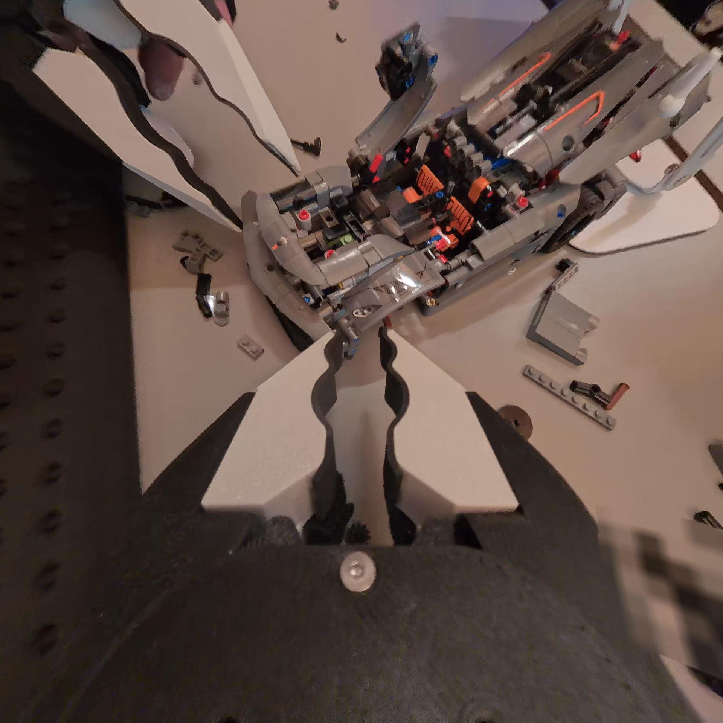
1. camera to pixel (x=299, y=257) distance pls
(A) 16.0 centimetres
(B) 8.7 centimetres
A
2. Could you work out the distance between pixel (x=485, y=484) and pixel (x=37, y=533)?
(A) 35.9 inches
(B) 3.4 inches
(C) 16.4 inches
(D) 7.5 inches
D
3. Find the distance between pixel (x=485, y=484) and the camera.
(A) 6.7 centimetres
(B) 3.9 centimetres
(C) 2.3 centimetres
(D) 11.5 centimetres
A
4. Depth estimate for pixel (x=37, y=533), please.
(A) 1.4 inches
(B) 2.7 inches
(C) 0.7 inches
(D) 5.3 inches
D
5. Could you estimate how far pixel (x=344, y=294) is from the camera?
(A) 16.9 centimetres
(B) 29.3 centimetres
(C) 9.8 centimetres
A
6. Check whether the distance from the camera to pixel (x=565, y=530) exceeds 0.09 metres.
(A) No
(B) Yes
A
